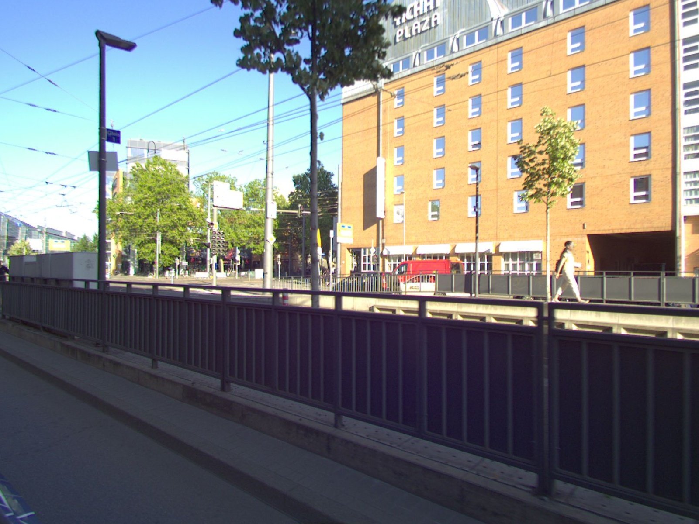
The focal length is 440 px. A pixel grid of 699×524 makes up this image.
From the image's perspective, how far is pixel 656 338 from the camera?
368 inches

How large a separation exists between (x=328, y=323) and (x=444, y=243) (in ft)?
95.0

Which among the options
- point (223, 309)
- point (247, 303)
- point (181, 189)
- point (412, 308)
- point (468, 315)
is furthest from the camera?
point (181, 189)

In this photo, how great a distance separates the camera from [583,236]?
103 feet

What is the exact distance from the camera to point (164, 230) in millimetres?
72017

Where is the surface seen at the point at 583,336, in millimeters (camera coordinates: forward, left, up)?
(9747, -5134, -1579)

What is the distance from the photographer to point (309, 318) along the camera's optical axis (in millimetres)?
12650

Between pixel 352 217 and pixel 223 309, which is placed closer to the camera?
pixel 223 309

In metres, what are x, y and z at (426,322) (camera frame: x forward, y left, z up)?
(12.55, -2.19, -1.67)

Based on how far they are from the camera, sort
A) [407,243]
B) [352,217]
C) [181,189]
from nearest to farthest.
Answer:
[407,243] < [352,217] < [181,189]

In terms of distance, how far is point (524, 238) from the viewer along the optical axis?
3425 centimetres

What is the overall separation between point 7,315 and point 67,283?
3603 millimetres

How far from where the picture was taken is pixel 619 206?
3011 centimetres

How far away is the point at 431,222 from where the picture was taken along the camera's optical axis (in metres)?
39.7

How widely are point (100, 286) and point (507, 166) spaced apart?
34.2 metres

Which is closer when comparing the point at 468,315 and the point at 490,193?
the point at 468,315

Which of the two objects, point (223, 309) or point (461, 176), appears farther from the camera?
point (461, 176)

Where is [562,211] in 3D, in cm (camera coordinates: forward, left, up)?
(3246, -1560, 363)

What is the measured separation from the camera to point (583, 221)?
31577 mm

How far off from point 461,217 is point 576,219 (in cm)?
892

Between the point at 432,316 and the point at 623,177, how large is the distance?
24174mm

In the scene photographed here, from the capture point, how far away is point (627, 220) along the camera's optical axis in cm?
2981

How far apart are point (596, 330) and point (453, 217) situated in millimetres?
28568
